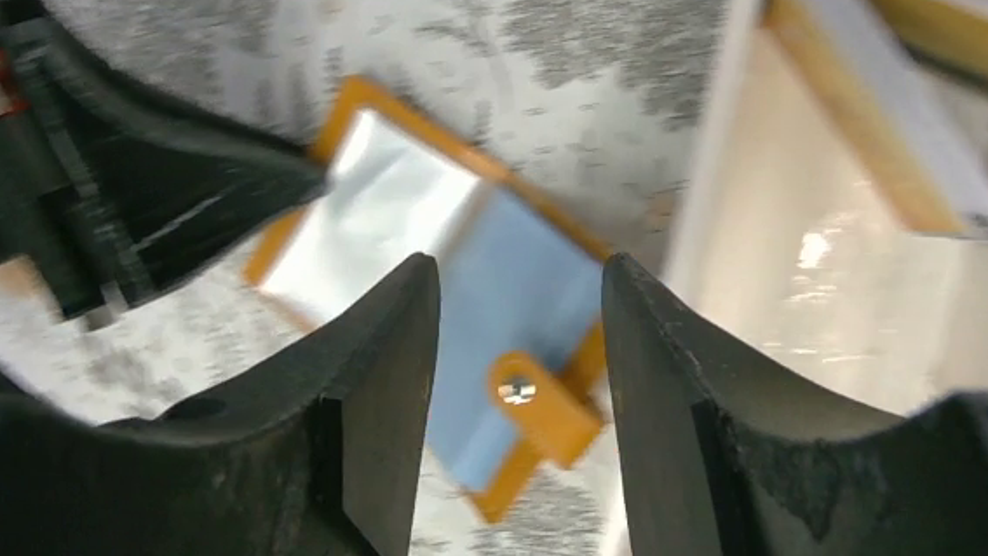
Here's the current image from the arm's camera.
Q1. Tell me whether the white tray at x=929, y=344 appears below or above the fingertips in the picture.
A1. Below.

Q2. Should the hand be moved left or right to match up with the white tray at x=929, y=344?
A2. Right.

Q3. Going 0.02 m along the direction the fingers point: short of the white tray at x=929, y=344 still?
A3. Yes.

